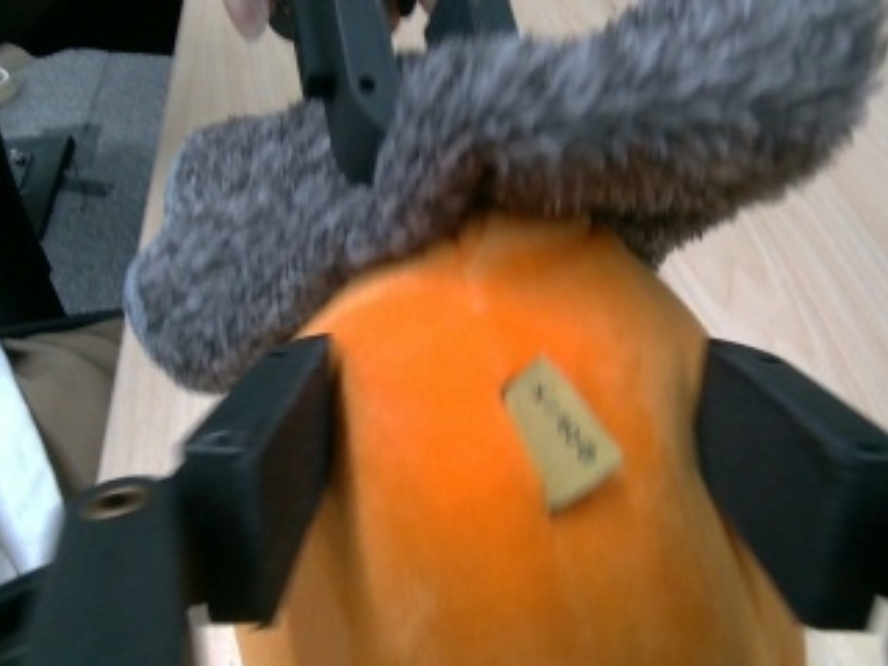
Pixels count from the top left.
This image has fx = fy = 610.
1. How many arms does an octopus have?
An octopus has eight arms.
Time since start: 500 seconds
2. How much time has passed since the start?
500 seconds
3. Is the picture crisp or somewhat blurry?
The picture is somewhat blurry, with soft edges throughout.
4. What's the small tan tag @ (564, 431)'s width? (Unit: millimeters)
Just about 11mm.
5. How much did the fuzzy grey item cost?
Can't tell from the photo.
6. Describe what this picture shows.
A large, smooth orange object with a small tan label sits between black gripper jaws, with a fuzzy grey item held by another black tool behind it, above a light wooden surface.
